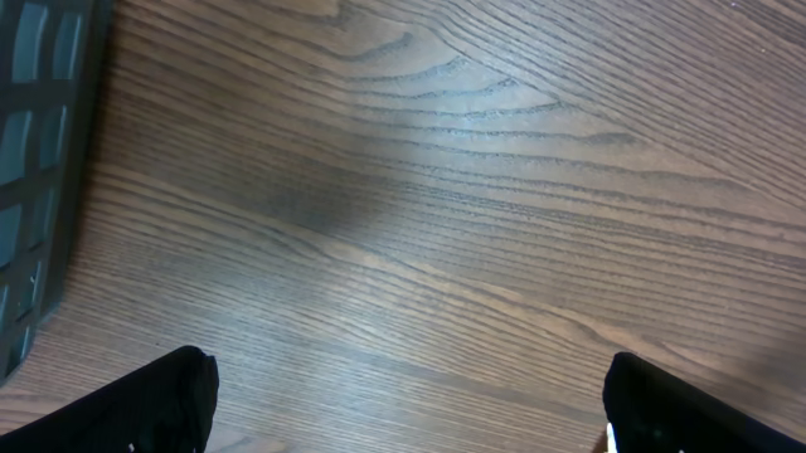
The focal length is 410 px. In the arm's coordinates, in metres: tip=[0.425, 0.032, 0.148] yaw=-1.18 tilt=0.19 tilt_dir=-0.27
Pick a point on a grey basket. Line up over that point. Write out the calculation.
Grey basket: at (52, 30)
Spot straight below the gripper: (371, 206)
Error right in the image ~ -0.115 m
Error up in the image ~ 0.083 m
Image right, in the arm's axes = (cos(yaw), sin(yaw)) = (cos(-1.18), sin(-1.18)) = (0.381, -0.925)
Image up, in the arm's axes = (-sin(yaw), cos(yaw)) = (0.925, 0.381)
Move = error right * image right + error up * image up = -0.115 * (0.381, -0.925) + 0.083 * (0.925, 0.381) = (0.033, 0.138) m
New position = tip + move = (0.425, 0.032) + (0.033, 0.138) = (0.458, 0.170) m
Length of the move = sqrt(0.033**2 + 0.138**2) = 0.142 m
Already lined up (within 0.02 m)? 0.142 >= 0.02, so no
